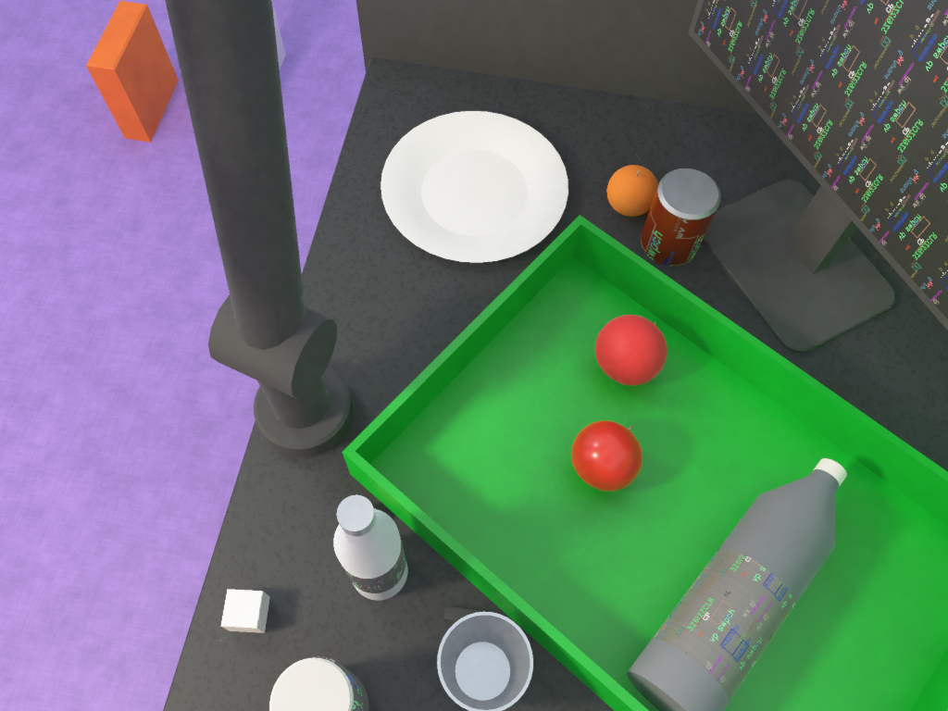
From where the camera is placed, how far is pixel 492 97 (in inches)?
46.12

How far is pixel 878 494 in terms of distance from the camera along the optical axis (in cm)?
92.3

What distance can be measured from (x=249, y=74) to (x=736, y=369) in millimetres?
671

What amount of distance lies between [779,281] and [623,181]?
0.759 feet

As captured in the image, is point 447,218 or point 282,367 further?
point 447,218

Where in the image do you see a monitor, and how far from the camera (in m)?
(857, 143), 0.865 m

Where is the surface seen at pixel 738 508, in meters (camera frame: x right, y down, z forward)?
(0.291, 0.169, 0.913)

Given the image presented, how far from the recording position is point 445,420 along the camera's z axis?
3.125 ft

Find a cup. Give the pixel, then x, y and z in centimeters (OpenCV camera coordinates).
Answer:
(485,662), at (1.2, 31.0, 83.7)

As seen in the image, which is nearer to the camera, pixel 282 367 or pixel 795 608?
pixel 282 367

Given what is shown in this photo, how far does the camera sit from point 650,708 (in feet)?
2.697

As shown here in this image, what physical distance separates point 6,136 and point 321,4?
2.797 feet

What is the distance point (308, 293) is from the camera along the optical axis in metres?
1.027

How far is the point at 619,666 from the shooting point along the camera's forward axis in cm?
83.9

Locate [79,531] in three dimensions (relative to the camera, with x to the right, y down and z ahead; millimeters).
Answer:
(-750, 335, 1575)

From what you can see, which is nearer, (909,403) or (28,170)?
(909,403)

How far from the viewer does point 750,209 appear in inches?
42.59

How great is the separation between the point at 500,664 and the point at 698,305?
446 millimetres

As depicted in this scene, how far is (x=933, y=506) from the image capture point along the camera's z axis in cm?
90.2
